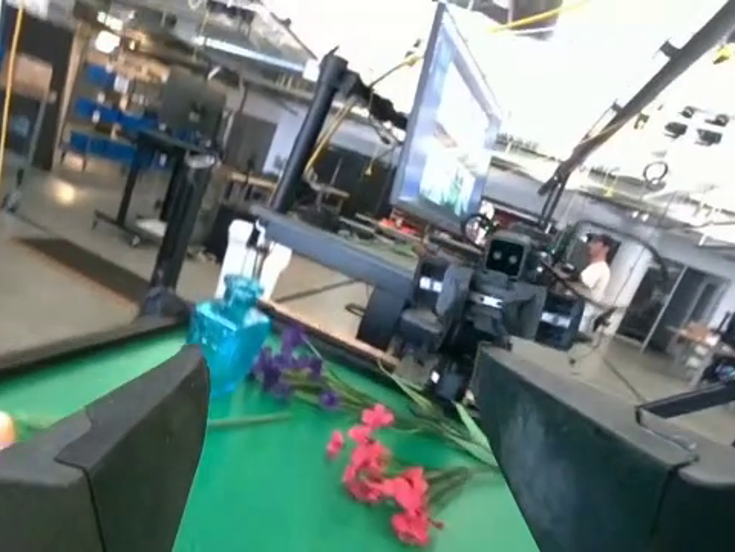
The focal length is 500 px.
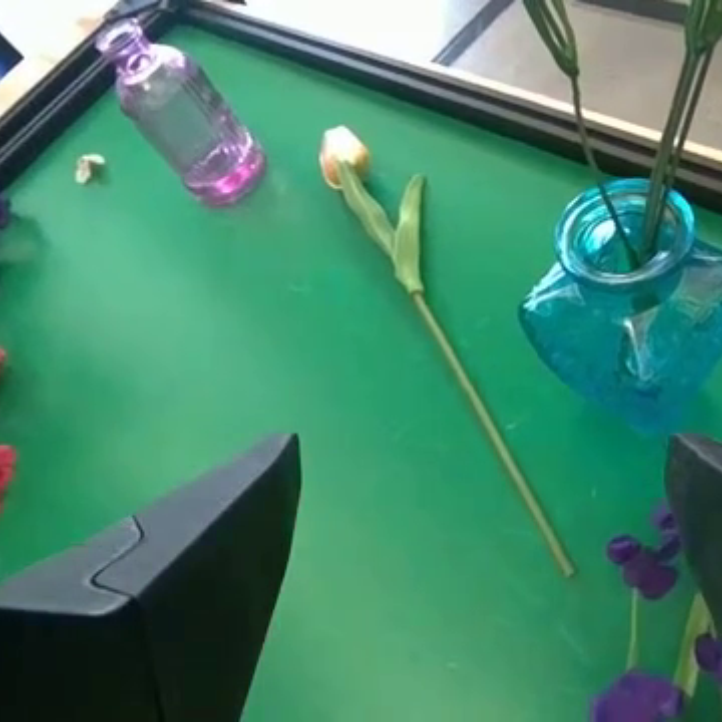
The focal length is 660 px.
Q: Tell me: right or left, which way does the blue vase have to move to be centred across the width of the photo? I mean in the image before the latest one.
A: Right
